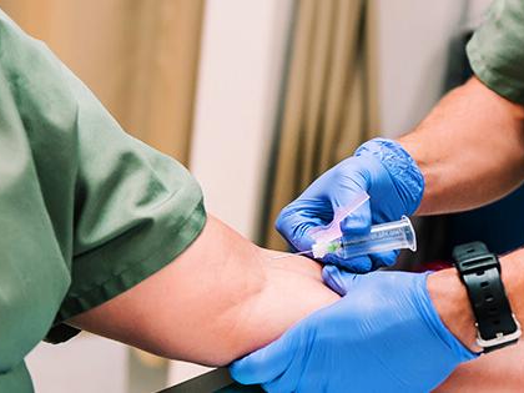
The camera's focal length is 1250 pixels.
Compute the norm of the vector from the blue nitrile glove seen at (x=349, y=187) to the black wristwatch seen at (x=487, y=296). 195 mm
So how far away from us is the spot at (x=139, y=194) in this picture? 651 mm
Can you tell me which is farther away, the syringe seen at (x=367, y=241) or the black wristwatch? the syringe
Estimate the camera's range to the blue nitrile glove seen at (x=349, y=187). 825 mm
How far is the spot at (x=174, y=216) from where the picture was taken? 666 mm
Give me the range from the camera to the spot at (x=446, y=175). 947 mm
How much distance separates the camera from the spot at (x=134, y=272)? 650 mm
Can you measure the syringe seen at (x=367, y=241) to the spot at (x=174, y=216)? 156 mm
